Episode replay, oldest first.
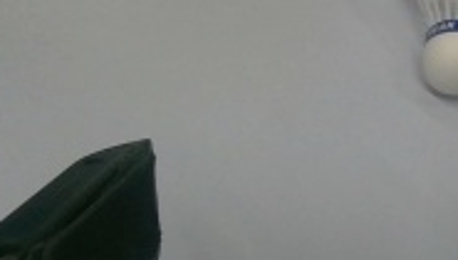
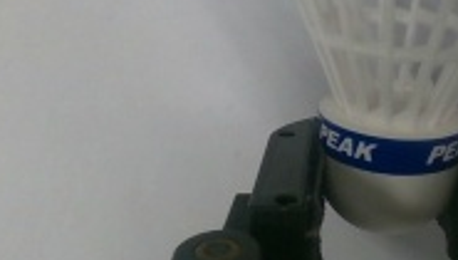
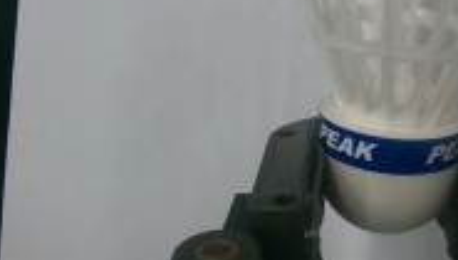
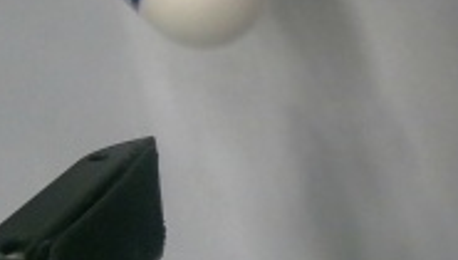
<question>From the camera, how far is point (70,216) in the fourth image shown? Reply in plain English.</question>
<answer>Roughly 73 mm from the viewpoint.</answer>
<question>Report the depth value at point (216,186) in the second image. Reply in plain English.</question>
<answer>Maybe 125 mm.</answer>
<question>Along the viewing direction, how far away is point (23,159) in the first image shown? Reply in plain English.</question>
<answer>Roughly 192 mm from the viewpoint.</answer>
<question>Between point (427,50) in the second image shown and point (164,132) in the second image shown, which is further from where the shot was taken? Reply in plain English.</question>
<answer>My answer is point (164,132) in the second image shown.</answer>
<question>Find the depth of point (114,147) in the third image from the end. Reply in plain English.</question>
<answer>130 mm, roughly.</answer>
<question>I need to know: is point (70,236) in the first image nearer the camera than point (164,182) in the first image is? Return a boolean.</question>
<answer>True</answer>
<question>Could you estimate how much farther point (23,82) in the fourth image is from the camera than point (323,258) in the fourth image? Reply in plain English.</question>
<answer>by 37 mm</answer>
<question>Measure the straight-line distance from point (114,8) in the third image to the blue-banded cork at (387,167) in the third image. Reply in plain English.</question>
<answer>They're about 136 mm apart.</answer>
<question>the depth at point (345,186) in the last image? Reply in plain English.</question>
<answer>Depth: 169 mm.</answer>
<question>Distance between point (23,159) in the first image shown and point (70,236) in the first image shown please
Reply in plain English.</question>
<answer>~132 mm</answer>
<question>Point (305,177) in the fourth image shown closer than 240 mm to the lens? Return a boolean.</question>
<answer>True</answer>
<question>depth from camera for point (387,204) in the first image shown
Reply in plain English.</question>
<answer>It's about 168 mm away.</answer>
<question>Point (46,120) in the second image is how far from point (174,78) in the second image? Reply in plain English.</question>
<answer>About 32 mm.</answer>
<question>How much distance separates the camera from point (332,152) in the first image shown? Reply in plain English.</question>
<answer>Approximately 185 mm.</answer>
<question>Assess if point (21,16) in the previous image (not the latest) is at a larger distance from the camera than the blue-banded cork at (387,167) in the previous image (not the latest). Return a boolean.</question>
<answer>True</answer>
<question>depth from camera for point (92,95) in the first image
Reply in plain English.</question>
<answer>Around 210 mm.</answer>
